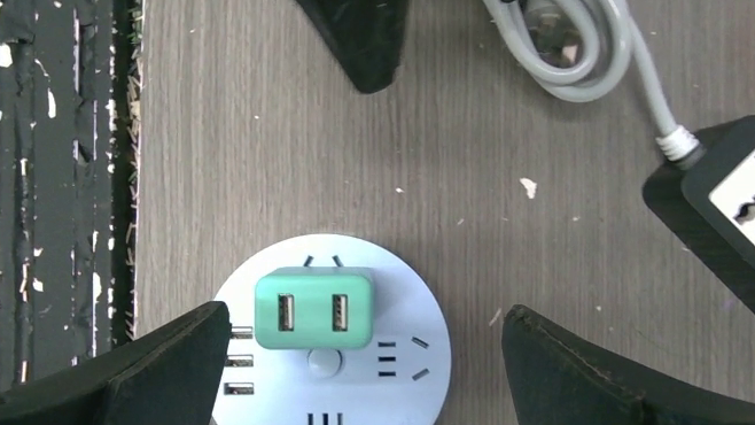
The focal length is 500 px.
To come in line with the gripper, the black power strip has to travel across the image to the left.
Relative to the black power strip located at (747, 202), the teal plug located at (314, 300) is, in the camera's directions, 18 cm to the left, 4 cm down and 4 cm back.
